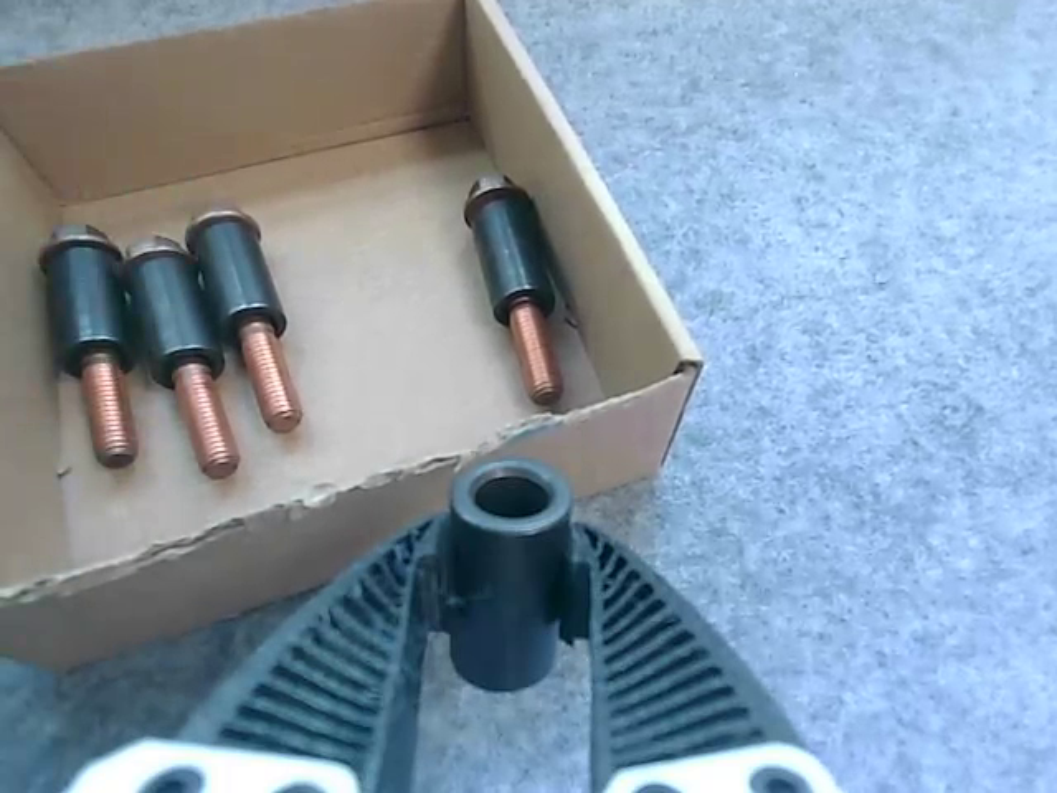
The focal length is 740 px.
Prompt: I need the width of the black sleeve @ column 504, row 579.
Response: 2.1 cm.

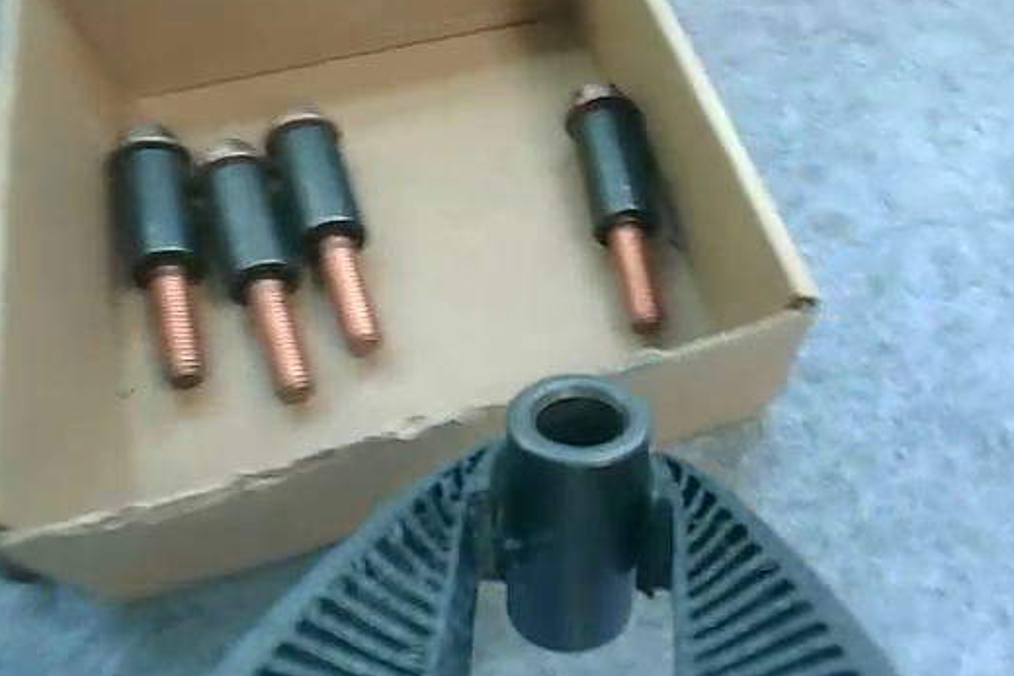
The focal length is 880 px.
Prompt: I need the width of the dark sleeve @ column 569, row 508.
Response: 2.0 cm.

